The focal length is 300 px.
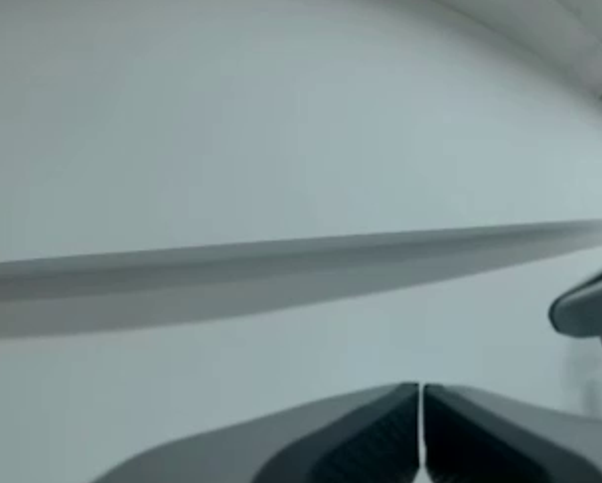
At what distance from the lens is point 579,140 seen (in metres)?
1.45

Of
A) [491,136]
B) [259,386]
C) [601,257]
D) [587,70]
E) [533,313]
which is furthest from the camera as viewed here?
[587,70]

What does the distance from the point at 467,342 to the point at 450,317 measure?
0.396ft

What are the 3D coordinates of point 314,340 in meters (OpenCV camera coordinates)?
(0.029, 0.274, 0.827)

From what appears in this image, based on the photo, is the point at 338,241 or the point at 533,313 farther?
the point at 533,313

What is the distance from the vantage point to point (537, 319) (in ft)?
3.32

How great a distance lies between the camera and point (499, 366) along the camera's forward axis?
90.2 cm

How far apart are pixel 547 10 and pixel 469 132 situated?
5.649 ft

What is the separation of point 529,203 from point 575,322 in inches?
48.87

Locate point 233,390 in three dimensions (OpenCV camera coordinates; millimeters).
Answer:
(-185, 368, 749)

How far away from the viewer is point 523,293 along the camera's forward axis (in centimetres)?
103.8

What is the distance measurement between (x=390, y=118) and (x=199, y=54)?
66.3 centimetres

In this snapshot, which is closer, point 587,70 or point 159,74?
point 159,74

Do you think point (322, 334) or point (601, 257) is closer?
point (322, 334)

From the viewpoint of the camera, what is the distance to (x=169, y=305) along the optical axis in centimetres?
78.9

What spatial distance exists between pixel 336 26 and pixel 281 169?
2.584 ft

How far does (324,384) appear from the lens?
0.79 meters

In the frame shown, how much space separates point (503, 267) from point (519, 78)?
1.44 metres

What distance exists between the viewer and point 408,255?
3.201 feet

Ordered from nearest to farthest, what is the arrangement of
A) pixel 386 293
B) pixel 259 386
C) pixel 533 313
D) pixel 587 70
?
pixel 259 386, pixel 386 293, pixel 533 313, pixel 587 70

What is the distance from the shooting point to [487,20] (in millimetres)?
1614

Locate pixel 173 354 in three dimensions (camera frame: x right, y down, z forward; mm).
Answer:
(-325, 272, 752)

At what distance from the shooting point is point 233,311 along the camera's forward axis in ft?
2.67
